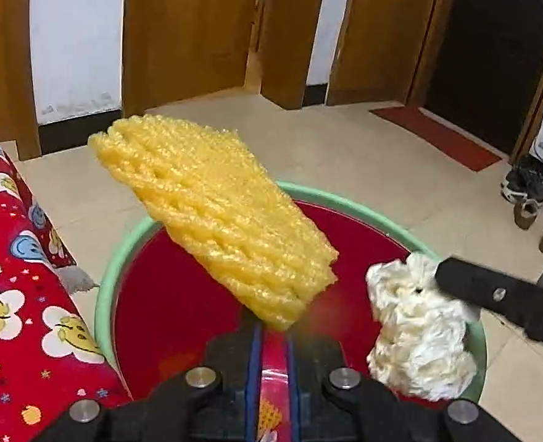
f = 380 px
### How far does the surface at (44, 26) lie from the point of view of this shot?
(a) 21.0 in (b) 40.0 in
(b) 40.0 in

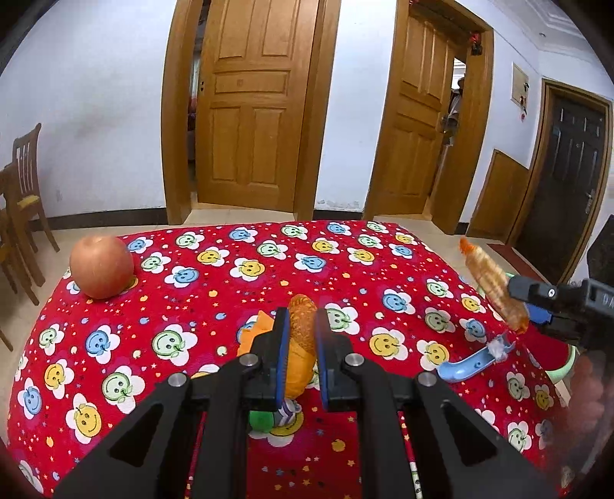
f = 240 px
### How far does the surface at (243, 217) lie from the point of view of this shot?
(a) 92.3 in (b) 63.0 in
(b) 63.0 in

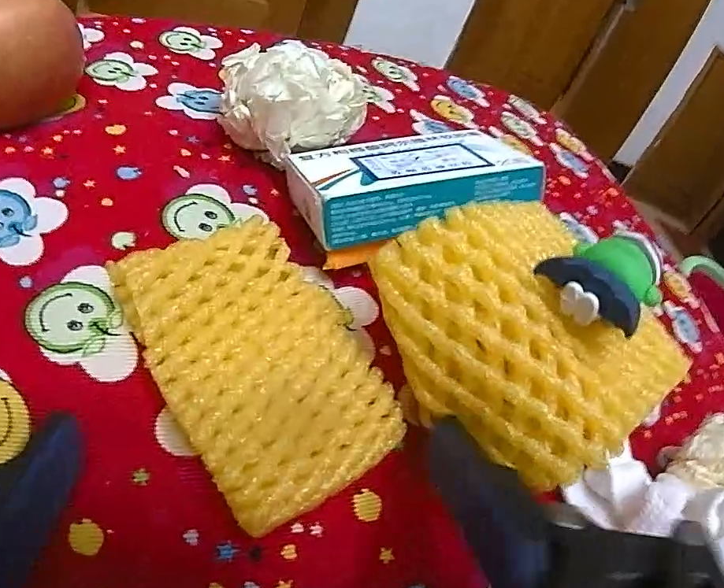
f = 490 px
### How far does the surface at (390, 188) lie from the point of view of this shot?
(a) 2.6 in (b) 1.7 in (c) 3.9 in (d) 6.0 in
(d) 6.0 in

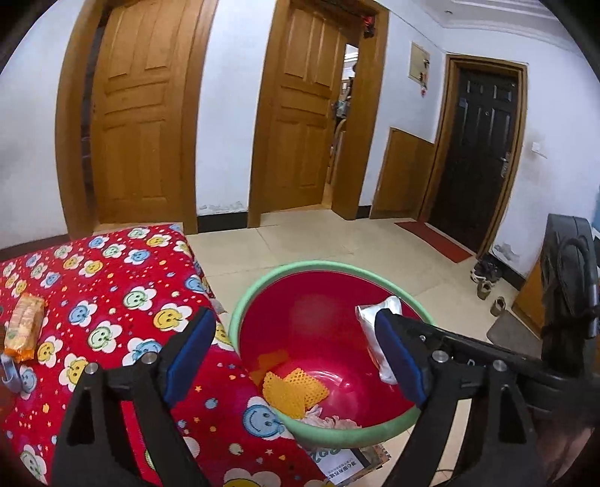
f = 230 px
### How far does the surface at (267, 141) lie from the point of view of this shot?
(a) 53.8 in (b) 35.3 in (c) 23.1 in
(a) 53.8 in

